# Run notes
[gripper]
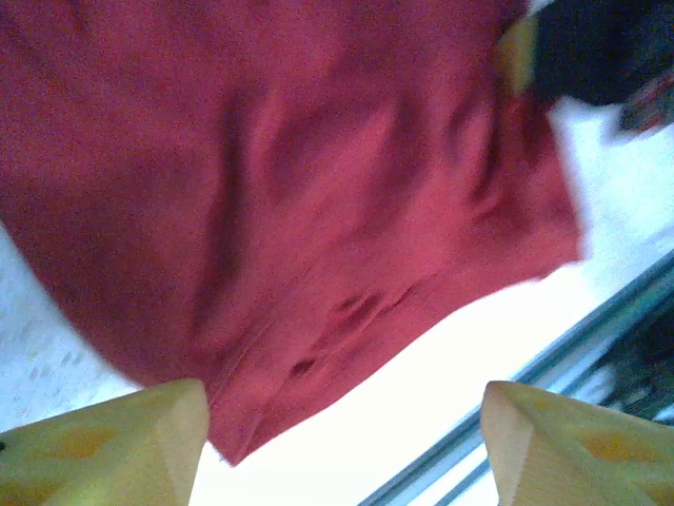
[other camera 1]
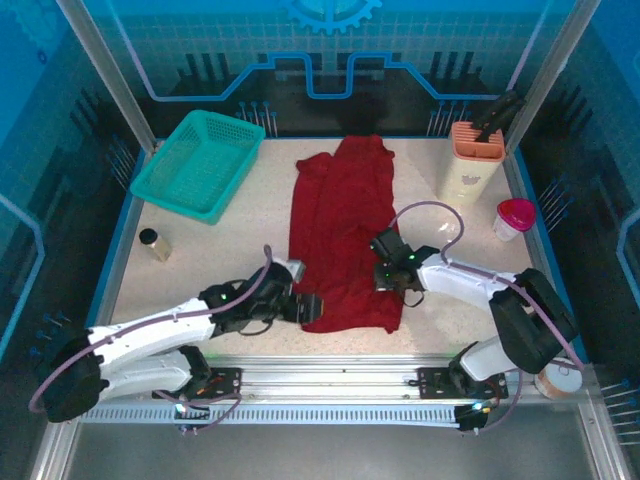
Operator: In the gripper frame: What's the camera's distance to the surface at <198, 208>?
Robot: 0.158 meters.
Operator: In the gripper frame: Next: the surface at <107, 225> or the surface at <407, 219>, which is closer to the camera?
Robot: The surface at <107, 225>.
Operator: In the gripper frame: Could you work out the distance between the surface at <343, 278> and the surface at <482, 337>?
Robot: 0.110 meters.
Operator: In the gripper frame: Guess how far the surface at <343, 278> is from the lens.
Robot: 0.182 meters.
